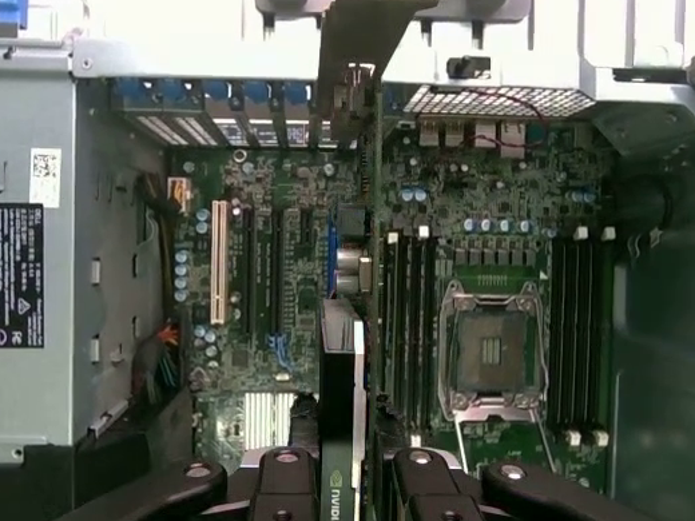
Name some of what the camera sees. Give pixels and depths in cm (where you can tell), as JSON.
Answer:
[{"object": "empty CPU socket", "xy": [489, 352], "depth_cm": 39.0}, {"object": "open computer case", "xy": [667, 329], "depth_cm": 34.3}, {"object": "grey power supply", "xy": [0, 289], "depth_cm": 22.3}, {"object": "motherboard", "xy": [427, 274], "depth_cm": 38.5}, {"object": "gpu", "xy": [346, 462]}]

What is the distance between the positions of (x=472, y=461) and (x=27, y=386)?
0.992 ft

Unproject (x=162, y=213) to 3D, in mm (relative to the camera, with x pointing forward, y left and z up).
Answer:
(314, 113, 29)

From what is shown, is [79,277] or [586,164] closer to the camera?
[79,277]

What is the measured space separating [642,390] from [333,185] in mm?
254

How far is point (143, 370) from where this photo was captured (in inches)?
12.00

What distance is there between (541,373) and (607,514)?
0.324 metres

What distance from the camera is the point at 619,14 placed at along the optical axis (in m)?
0.413

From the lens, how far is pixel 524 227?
38.4 cm

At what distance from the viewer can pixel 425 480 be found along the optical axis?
100 mm

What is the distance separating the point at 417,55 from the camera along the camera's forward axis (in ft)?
0.756

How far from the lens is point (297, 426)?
0.439ft

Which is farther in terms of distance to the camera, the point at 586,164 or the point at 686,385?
the point at 586,164

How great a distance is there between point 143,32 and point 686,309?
1.349 ft

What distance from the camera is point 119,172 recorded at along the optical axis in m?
0.282

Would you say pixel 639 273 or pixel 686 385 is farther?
pixel 639 273

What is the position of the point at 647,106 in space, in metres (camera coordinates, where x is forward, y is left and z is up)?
(0.264, -0.147, 0.076)

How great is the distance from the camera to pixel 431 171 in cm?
38.1
